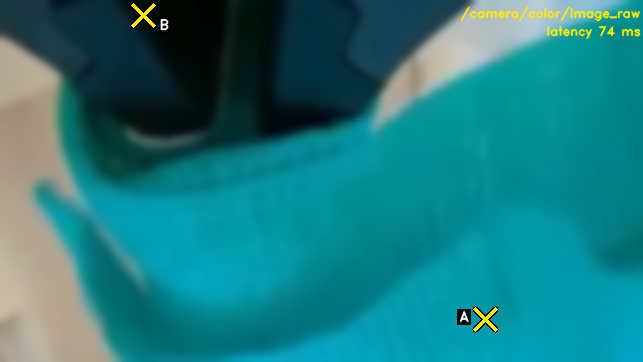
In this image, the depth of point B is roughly 7cm.
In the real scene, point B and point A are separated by 8cm, point to point.
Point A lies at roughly 12cm from the camera.
